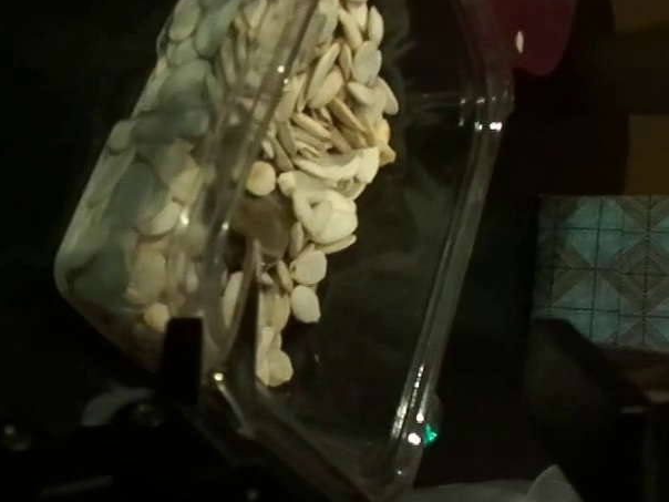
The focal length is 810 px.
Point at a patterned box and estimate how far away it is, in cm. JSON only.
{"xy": [648, 258], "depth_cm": 53.1}
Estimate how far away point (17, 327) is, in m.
0.217
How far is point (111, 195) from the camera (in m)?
0.226
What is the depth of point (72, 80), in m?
0.229
